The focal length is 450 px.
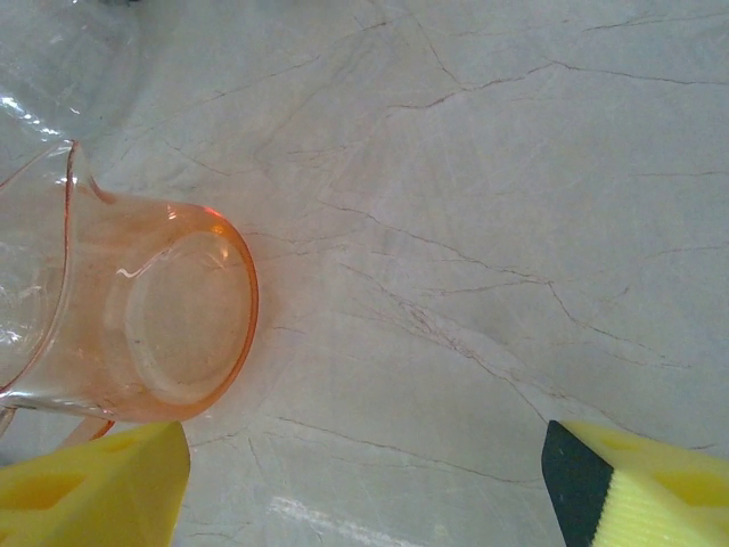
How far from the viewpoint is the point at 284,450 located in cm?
18.8

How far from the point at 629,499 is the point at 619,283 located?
0.10m

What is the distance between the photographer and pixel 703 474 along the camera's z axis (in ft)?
0.23

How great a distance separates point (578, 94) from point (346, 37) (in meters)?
0.11

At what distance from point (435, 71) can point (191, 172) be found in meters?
0.14

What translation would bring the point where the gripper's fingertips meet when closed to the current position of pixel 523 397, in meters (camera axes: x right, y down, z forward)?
(0.055, 0.007, 0.061)

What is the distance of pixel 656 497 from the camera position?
0.199 feet

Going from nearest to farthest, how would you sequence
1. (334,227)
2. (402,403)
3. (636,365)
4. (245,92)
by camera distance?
(636,365)
(402,403)
(334,227)
(245,92)

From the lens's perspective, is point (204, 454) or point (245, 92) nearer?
point (204, 454)

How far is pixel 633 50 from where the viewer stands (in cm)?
16.0

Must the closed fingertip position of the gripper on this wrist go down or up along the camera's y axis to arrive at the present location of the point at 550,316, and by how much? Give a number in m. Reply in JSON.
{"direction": "up", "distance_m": 0.021}

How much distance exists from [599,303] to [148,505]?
141mm

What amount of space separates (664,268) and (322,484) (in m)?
0.15

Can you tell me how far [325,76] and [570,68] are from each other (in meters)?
0.11

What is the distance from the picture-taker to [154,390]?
222 millimetres

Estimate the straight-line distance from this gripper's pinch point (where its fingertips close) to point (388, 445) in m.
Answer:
0.08

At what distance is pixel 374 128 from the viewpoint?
200 mm

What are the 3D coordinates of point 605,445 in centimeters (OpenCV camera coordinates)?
(4.3, 2.9, 7.7)

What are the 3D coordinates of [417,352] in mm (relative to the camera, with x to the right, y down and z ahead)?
(22, 30, 172)

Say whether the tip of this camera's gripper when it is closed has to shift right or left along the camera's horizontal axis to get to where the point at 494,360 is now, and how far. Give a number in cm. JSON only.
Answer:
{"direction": "right", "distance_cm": 4.7}

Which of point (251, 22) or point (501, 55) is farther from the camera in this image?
point (251, 22)

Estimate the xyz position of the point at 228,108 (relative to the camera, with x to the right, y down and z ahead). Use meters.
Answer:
(-0.071, -0.091, 0.243)

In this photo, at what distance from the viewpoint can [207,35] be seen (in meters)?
0.26

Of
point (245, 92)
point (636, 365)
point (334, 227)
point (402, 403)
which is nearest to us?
point (636, 365)

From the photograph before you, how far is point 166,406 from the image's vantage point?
0.22 meters

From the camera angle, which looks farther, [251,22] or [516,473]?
[251,22]

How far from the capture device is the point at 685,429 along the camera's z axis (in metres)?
0.13
